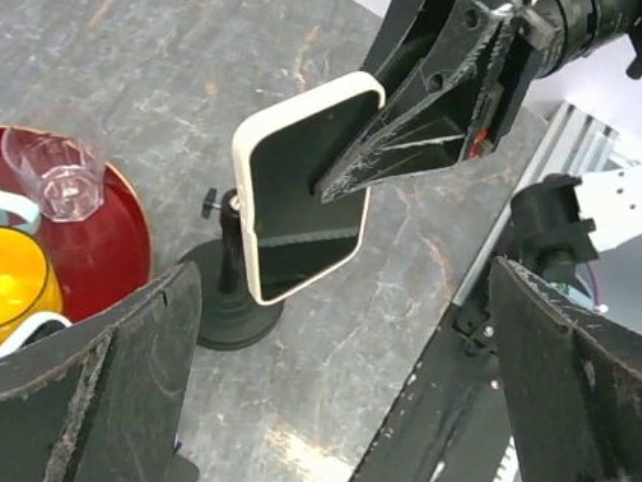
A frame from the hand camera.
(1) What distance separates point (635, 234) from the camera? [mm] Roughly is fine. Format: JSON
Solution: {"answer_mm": 515}
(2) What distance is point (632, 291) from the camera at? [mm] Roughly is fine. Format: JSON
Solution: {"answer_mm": 686}
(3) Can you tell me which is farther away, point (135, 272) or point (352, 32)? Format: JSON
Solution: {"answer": "point (352, 32)"}
